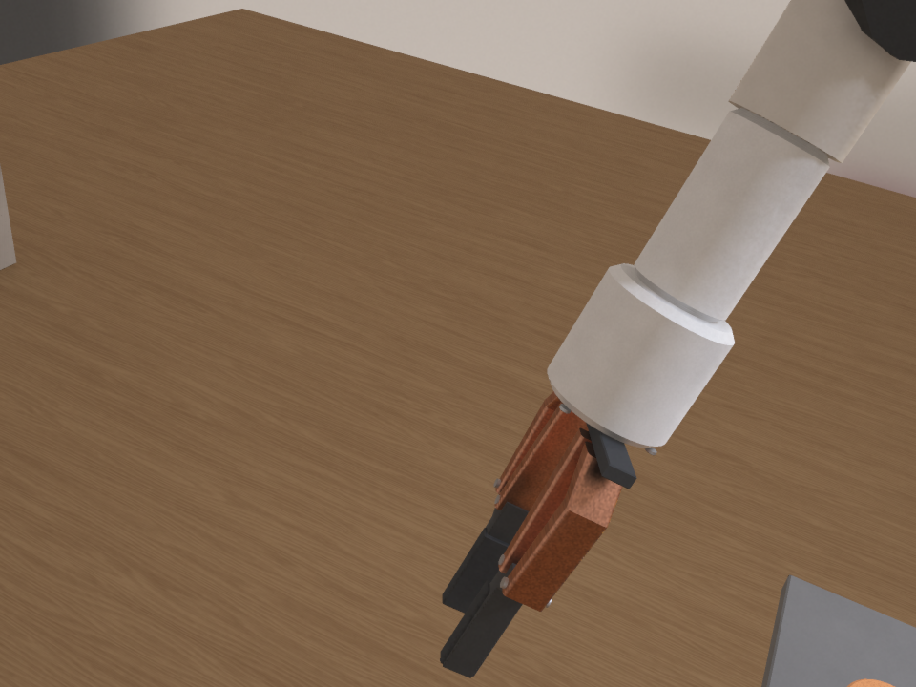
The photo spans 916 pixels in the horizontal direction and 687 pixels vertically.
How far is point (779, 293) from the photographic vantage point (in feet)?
11.547

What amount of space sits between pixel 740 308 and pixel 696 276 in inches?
126.55

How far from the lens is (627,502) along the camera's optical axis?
2354 mm

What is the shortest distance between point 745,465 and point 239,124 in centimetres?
292.0

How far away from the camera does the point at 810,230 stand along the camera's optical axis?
4112mm

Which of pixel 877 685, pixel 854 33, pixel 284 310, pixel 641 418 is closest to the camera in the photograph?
pixel 854 33

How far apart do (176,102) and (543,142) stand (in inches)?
74.51

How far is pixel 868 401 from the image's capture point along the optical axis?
9.651ft

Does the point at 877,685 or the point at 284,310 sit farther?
the point at 284,310

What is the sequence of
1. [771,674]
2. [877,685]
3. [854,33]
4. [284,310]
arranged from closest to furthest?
[854,33], [877,685], [771,674], [284,310]

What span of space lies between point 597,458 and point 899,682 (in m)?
0.679

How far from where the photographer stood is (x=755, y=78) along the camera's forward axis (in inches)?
11.99

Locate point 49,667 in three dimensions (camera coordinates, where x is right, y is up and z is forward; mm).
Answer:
(-813, -644, 1720)

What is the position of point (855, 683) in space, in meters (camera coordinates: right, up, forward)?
(0.311, -0.266, 0.676)

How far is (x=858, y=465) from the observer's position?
2.636 metres

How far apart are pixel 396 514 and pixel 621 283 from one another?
1.937m

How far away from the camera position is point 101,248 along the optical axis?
10.106ft

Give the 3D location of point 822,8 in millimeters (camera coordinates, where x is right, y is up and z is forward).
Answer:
(122, 112, 289)

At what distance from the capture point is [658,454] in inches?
100.19

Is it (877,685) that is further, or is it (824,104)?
(877,685)

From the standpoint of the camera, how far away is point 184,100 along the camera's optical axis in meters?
4.395

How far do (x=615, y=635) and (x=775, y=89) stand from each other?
1858 mm

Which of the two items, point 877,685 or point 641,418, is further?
point 877,685
